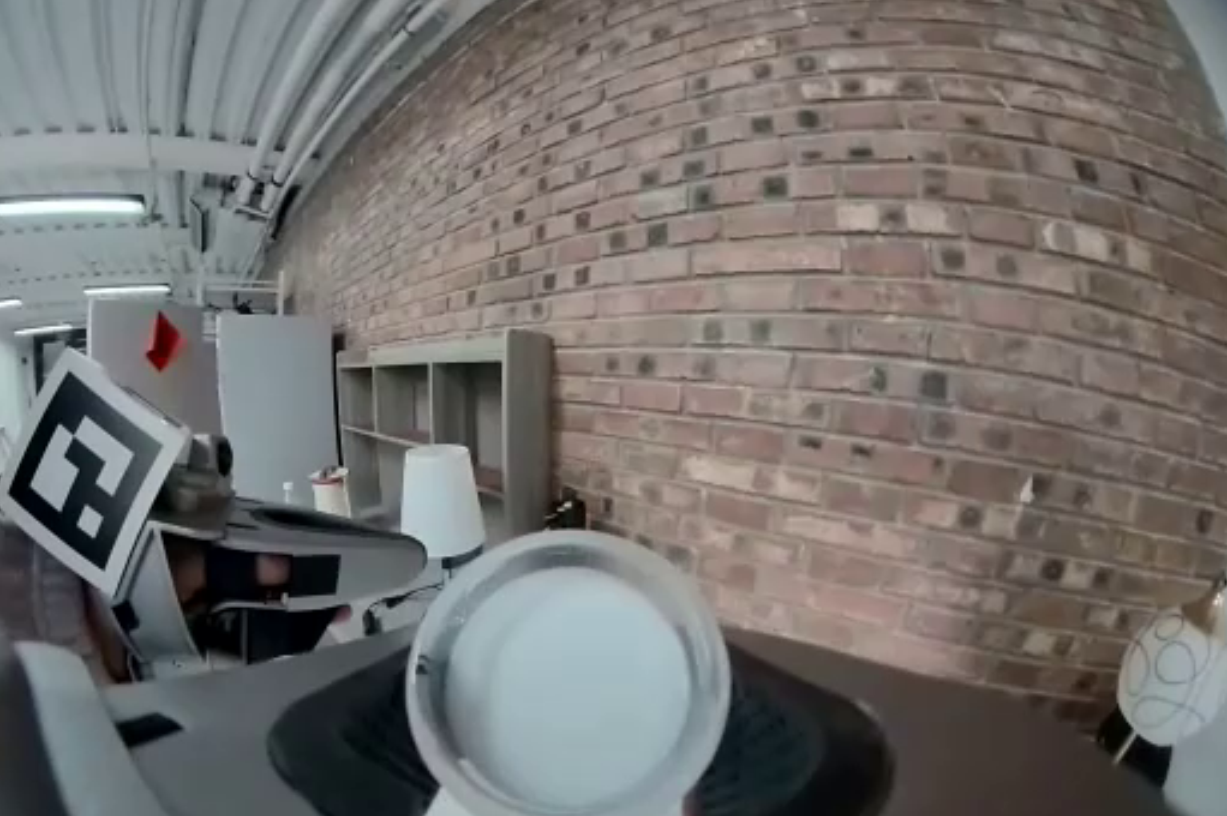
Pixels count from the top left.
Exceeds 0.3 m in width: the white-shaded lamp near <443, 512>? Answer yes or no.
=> no
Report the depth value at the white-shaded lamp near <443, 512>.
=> 0.587 m
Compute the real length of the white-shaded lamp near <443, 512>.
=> 0.204 m
